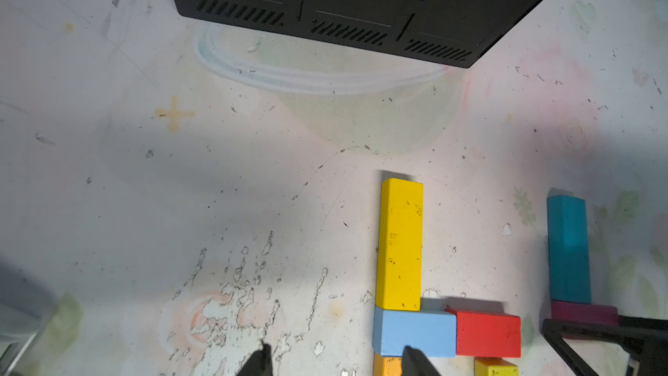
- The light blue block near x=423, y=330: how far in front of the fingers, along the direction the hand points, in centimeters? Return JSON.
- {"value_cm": 6.6}
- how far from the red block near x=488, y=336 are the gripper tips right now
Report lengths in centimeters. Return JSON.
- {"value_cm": 16.4}
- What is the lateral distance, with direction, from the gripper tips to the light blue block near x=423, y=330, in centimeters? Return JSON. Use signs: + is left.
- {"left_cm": -6.1}
